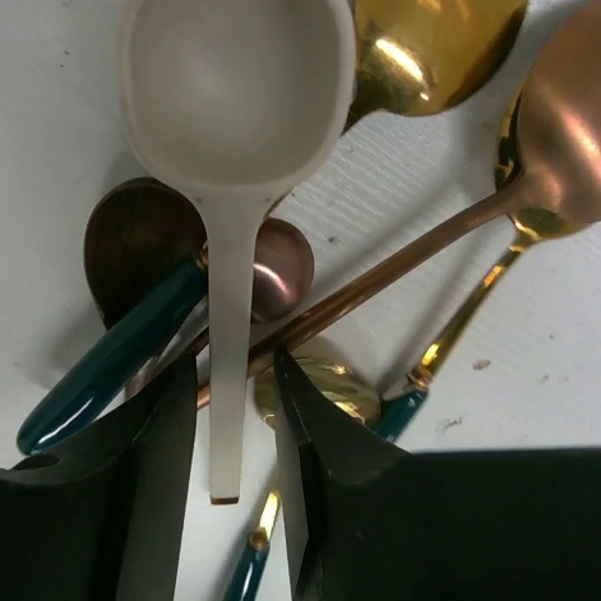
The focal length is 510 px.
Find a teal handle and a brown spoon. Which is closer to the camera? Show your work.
Teal handle: at (87, 389), depth ≈ 13.5 cm
Brown spoon: at (588, 103), depth ≈ 11.1 cm
Comparison: 11.1 < 13.5
Closer: brown spoon
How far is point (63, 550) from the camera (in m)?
0.055
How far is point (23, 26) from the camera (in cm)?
11.2
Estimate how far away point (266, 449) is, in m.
0.186
